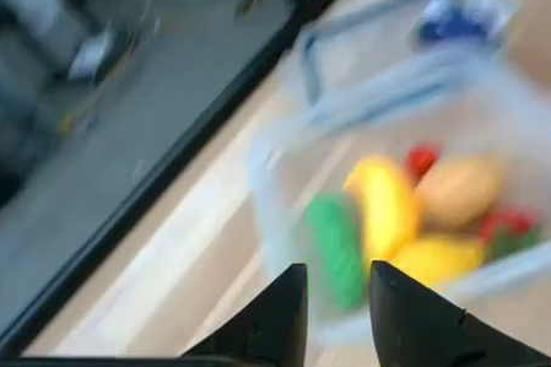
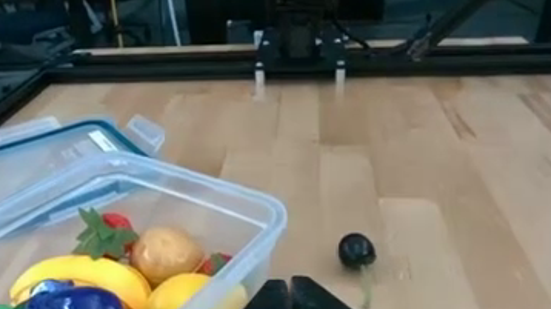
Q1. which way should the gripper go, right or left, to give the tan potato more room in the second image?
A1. Right

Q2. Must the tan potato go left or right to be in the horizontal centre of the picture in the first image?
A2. Left

